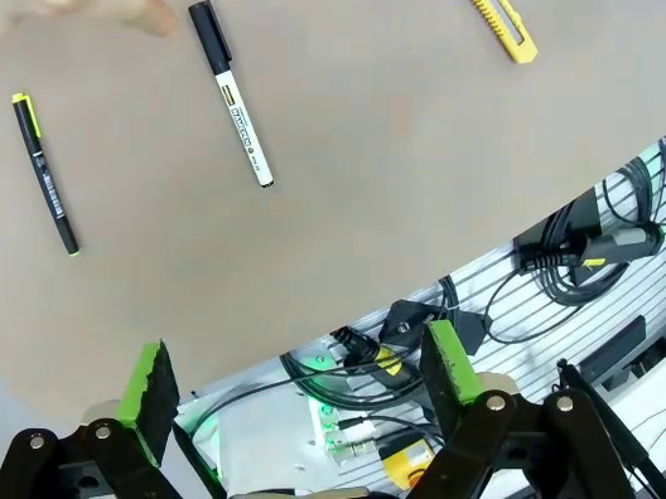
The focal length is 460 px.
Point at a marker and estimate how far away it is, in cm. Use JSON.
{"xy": [203, 17], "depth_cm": 28.5}
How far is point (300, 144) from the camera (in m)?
0.33
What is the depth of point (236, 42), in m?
0.30
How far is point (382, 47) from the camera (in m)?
0.30
